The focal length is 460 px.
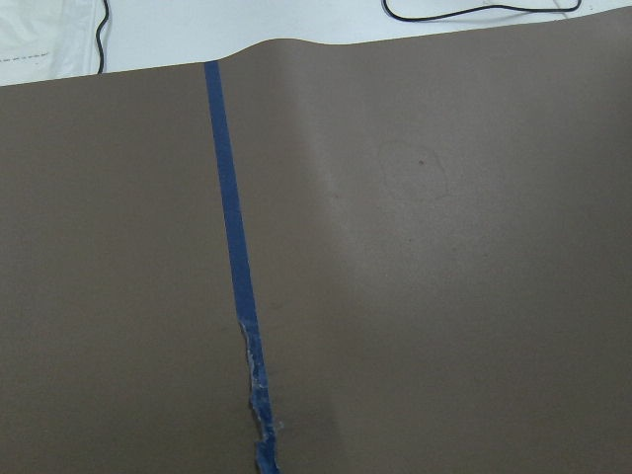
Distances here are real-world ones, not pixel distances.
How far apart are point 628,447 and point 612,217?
13.0cm

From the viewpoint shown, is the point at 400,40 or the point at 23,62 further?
the point at 23,62

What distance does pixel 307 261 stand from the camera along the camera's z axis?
0.255 m

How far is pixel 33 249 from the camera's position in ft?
0.835

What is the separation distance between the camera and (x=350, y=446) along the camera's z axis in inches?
8.23

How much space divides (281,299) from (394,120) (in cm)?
14.6

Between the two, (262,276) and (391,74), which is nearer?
(262,276)

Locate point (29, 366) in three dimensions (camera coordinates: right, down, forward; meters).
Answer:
(-0.140, 0.062, 0.224)

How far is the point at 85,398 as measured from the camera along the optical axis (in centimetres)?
21.7

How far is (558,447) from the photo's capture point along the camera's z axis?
0.211 m

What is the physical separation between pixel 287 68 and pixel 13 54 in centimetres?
34.2

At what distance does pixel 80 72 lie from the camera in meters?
0.469

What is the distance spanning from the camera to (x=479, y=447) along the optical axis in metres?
0.210

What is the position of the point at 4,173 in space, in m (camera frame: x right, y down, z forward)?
(-0.190, -0.041, 0.279)

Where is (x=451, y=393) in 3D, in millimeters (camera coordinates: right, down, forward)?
(65, 74, 222)

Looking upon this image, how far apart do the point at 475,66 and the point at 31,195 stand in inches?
12.16

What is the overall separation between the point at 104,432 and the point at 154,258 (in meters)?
0.090

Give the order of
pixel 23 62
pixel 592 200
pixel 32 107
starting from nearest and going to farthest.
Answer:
1. pixel 592 200
2. pixel 32 107
3. pixel 23 62

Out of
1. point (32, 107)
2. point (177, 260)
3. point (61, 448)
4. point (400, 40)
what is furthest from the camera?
point (400, 40)

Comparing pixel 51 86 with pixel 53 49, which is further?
pixel 53 49

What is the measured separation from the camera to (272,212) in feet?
0.883

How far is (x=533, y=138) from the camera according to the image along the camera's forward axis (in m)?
0.303
